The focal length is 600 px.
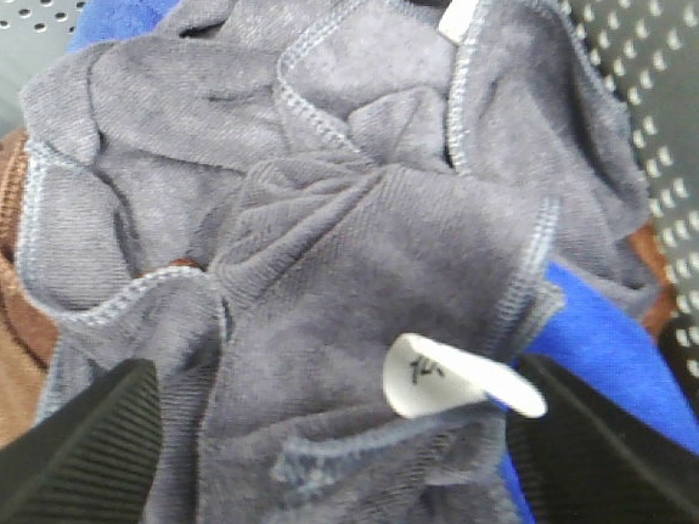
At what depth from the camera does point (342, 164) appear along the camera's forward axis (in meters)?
0.20

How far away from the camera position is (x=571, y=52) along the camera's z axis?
0.20 meters

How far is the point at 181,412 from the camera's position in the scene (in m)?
0.17

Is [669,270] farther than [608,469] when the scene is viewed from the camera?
Yes

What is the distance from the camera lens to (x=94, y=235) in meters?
0.20

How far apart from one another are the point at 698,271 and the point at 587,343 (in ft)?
0.13

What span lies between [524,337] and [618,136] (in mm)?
69

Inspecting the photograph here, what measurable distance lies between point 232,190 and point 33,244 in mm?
66

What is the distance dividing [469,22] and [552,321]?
10.9 cm

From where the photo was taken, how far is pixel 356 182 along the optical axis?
0.17 meters

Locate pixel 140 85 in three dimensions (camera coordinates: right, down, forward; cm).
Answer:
(-7.3, -6.2, 20.7)

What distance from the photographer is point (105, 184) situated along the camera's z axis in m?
0.21

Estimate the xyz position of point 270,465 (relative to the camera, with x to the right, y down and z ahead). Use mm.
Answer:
(-19, 49, 146)

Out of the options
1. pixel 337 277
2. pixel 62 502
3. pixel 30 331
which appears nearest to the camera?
pixel 62 502

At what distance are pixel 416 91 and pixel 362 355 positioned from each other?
0.333 ft

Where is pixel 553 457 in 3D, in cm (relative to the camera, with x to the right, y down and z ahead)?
(3.4, 3.2, 10.3)

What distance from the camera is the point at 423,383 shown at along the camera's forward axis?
121 millimetres

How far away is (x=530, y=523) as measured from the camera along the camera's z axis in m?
0.17

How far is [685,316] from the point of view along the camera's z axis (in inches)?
7.74

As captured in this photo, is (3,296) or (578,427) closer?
(578,427)

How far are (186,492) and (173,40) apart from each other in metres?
0.15

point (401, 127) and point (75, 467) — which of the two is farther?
point (401, 127)

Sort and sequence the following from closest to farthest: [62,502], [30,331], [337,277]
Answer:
[62,502], [337,277], [30,331]
